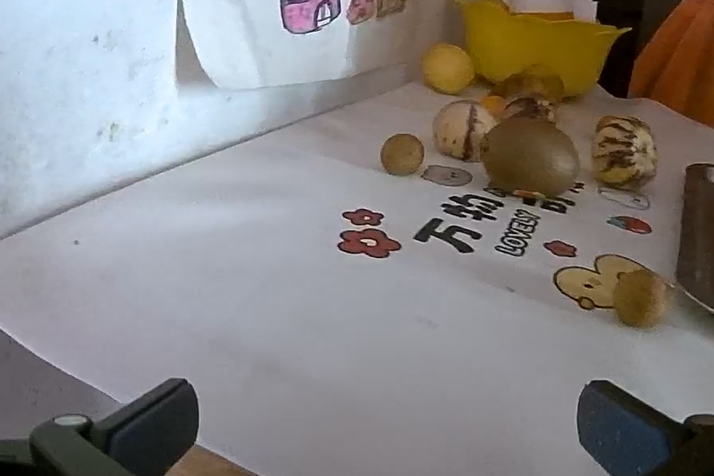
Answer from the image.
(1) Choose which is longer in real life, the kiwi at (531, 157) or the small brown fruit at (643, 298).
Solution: The kiwi.
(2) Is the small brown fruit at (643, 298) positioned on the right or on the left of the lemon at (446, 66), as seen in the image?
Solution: Right.
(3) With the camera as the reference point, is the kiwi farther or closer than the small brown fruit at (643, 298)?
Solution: Farther.
